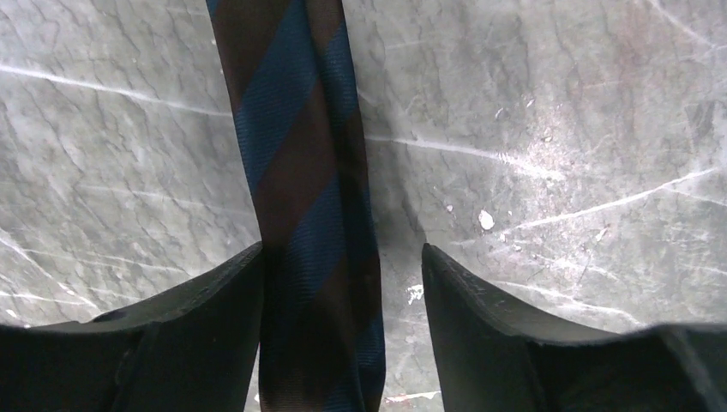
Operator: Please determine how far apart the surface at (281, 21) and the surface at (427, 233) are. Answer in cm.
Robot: About 9.6cm apart.
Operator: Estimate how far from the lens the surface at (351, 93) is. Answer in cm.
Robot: Maybe 13.4cm.
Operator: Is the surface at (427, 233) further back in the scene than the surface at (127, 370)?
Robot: Yes.
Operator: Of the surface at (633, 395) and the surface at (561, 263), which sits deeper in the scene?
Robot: The surface at (561, 263) sits farther back.
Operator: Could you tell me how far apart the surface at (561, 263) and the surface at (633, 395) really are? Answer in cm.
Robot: Approximately 12.5cm.
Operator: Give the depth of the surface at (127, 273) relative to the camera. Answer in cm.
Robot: 17.0cm, roughly.
